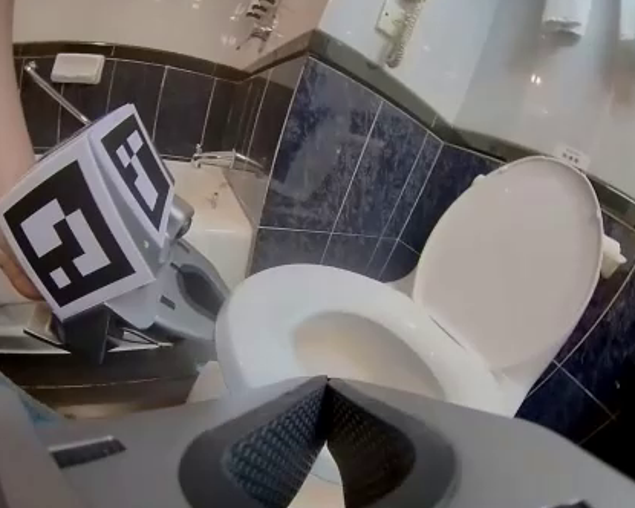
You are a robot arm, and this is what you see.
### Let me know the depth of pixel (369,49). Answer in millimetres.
442

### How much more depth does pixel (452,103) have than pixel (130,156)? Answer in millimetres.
548

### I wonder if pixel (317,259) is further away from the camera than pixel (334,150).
yes

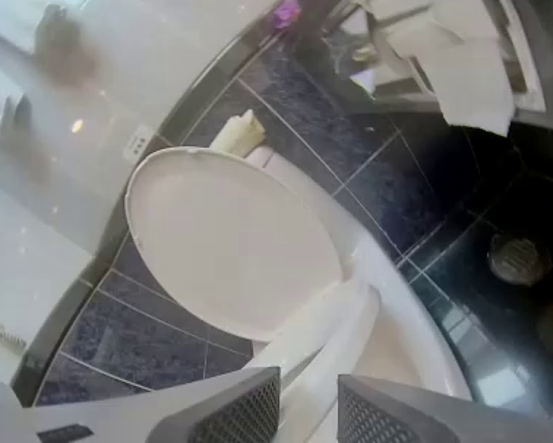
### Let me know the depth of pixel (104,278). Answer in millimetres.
621

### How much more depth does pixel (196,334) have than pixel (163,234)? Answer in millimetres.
274

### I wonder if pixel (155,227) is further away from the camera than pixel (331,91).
no

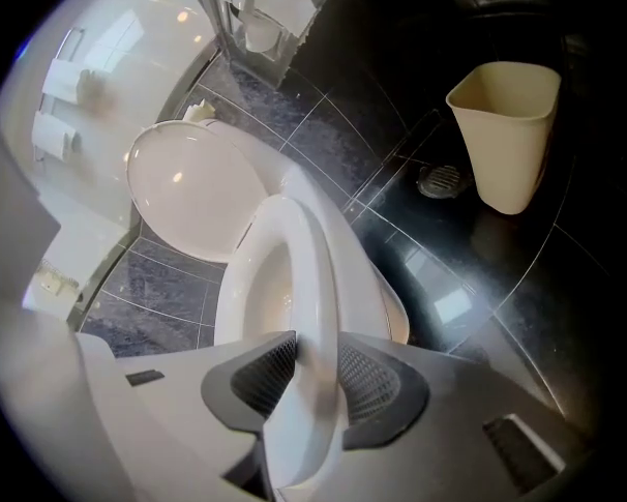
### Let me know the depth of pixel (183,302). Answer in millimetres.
510

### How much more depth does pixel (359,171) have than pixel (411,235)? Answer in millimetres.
201

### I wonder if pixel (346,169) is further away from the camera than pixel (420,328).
yes

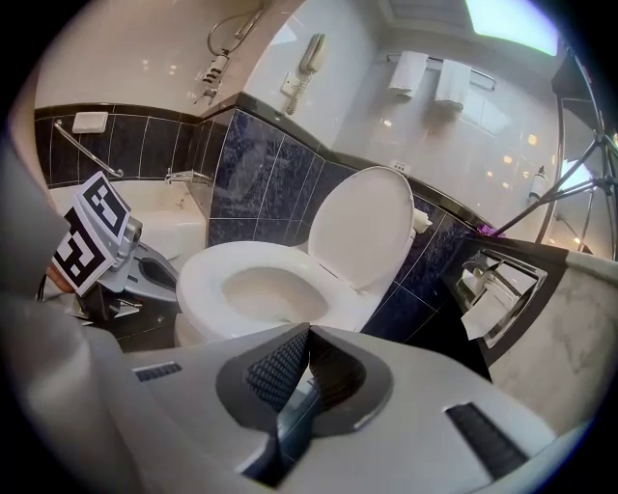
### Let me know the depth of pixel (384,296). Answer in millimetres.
706

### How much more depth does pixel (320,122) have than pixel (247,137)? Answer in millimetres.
159

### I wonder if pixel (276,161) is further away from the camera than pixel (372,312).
yes

